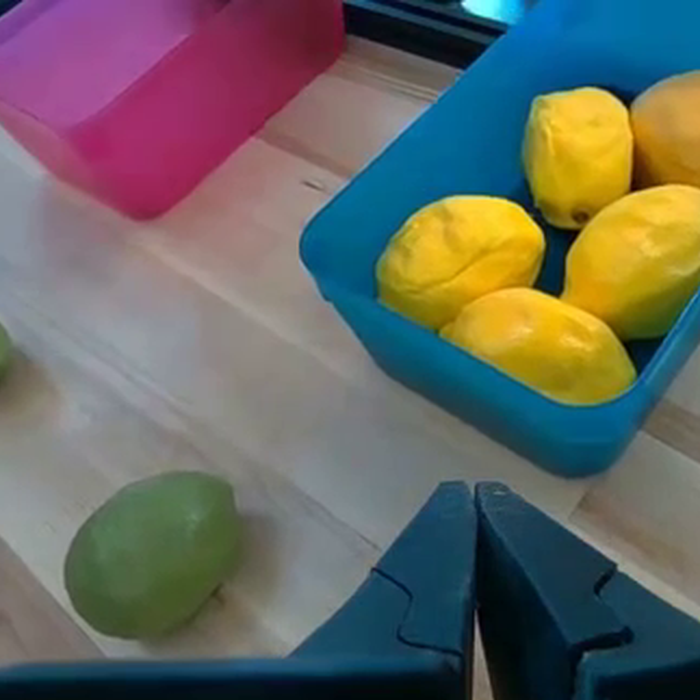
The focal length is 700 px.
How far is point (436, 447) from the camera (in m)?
0.264
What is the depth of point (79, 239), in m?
0.366
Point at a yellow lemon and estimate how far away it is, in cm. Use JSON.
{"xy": [529, 334], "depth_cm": 22.5}
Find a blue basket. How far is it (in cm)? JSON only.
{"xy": [612, 44], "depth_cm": 30.2}
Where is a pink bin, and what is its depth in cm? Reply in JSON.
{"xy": [131, 85], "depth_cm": 32.7}
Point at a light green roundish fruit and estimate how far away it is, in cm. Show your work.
Location: (159, 540)
Opposite edges: (103, 505), (207, 597)
Span in the image = √((207 − 103)² + (597 − 505)²) = 139 px
Actual span ≈ 4.5 cm
Distance from the camera = focal length × actual span ÷ span in the image = 700 × 4.5 ÷ 139 = 22.7 cm
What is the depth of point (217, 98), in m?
0.364
